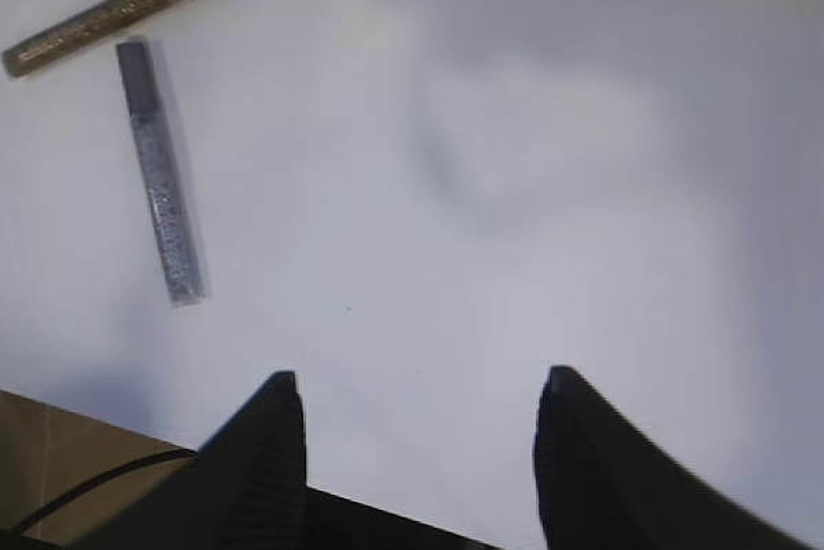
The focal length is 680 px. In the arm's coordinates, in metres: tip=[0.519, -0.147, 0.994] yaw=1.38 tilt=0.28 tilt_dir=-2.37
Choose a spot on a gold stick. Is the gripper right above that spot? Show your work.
Gold stick: pixel (117, 14)
Going straight down, the gripper lands at: (510, 188)
Gap right in the image ≈ -0.188 m
Gap up in the image ≈ 0.077 m
Image right, in the arm's axes = (cos(yaw), sin(yaw)) = (cos(1.38), sin(1.38)) = (0.190, 0.982)
Image up, in the arm's axes = (-sin(yaw), cos(yaw)) = (-0.982, 0.190)
Move = gap right · image right + gap up · image up = -0.188 · (0.190, 0.982) + 0.077 · (-0.982, 0.190) = (-0.111, -0.170) m
Goal = tip + move = (0.519, -0.147) + (-0.111, -0.170) = (0.408, -0.317) m
Distance to move = √((-0.111)² + (-0.170)²) = 0.203 m
Lined up (within 0.02 m)? 0.203 ≥ 0.02, so no
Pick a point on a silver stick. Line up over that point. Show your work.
Silver stick: pixel (162, 175)
Going straight down, the gripper lands at: (510, 188)
Gap right in the image ≈ -0.170 m
Gap up in the image ≈ 0.002 m
Image right, in the arm's axes = (cos(yaw), sin(yaw)) = (cos(1.38), sin(1.38)) = (0.190, 0.982)
Image up, in the arm's axes = (-sin(yaw), cos(yaw)) = (-0.982, 0.190)
Move = gap right · image right + gap up · image up = -0.170 · (0.190, 0.982) + 0.002 · (-0.982, 0.190) = (-0.034, -0.167) m
Goal = tip + move = (0.519, -0.147) + (-0.034, -0.167) = (0.485, -0.314) m
Distance to move = √((-0.034)² + (-0.167)²) = 0.170 m
Lined up before moving (within 0.02 m)? 0.170 ≥ 0.02, so no
